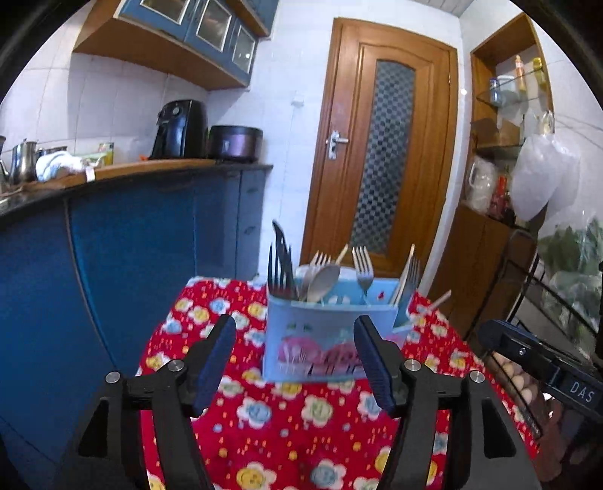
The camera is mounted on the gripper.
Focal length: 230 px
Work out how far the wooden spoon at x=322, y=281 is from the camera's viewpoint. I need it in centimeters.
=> About 27.3 cm.
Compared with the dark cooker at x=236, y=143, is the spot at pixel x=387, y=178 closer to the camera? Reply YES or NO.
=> NO
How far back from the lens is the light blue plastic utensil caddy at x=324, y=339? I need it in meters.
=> I'd say 0.247 m.
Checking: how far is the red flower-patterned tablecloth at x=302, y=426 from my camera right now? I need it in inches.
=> The camera is 8.5 in from the red flower-patterned tablecloth at x=302, y=426.
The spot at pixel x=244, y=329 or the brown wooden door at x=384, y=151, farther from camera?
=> My answer is the brown wooden door at x=384, y=151.
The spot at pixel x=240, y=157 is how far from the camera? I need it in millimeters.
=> 1120 mm.
